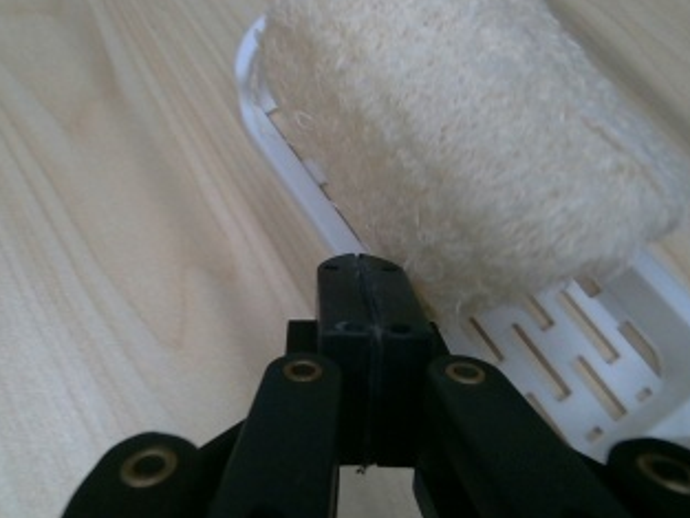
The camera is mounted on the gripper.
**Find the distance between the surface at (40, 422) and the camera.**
approximately 11.5 cm

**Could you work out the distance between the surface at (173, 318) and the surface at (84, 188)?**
approximately 5.2 cm

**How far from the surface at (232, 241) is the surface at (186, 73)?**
approximately 6.6 cm

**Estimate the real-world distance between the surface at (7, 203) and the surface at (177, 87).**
approximately 6.5 cm

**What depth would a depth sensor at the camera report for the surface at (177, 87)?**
approximately 15.8 cm

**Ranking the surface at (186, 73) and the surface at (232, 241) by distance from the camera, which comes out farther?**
the surface at (186, 73)

